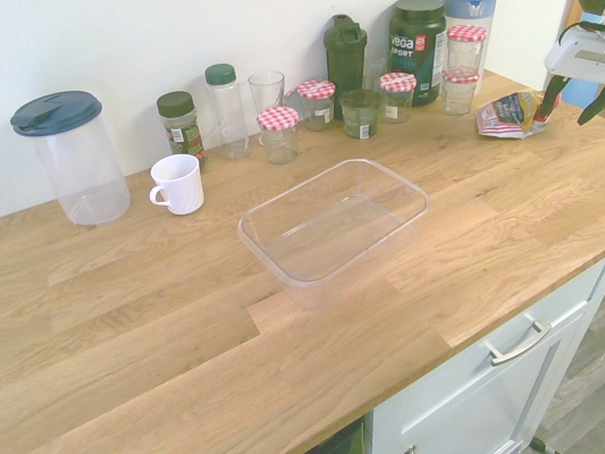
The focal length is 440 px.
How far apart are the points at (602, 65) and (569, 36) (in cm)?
8.7
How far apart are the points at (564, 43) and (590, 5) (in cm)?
12.3
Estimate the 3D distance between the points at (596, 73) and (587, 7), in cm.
18.4
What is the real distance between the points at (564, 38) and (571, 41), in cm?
1.5
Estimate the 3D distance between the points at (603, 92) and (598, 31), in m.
0.14
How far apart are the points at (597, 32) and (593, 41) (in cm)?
2.0
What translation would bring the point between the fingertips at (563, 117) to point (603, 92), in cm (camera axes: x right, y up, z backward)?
5.2, 4.2, 4.1
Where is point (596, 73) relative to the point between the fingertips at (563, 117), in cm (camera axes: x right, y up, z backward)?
0.8, 6.6, 8.9
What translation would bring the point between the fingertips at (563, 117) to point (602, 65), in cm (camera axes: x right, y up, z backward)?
1.1, 7.8, 9.9
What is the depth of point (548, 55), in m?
0.79
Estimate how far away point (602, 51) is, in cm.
76.6
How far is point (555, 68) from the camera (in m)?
0.79
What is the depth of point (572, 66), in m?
0.78
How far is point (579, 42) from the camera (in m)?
0.75
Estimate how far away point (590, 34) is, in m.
0.76
